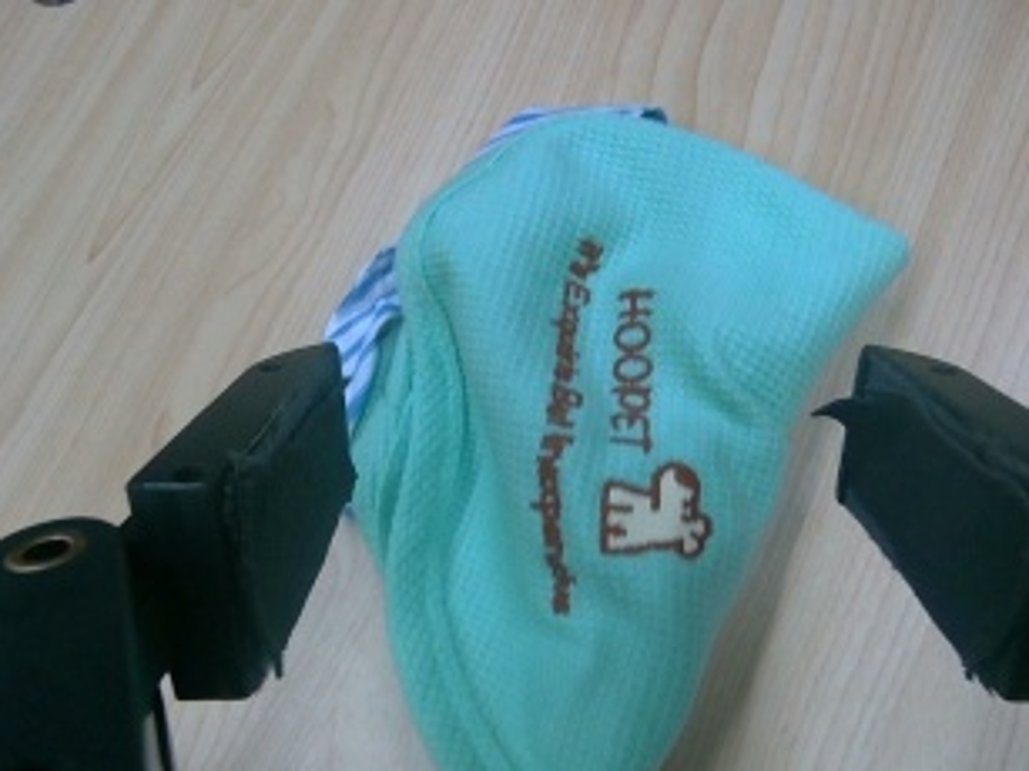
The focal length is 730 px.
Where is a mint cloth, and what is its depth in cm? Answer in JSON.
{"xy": [638, 283], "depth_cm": 17.5}
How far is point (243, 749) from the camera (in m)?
0.20
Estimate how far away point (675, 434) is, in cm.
16.1
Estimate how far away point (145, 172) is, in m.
0.27
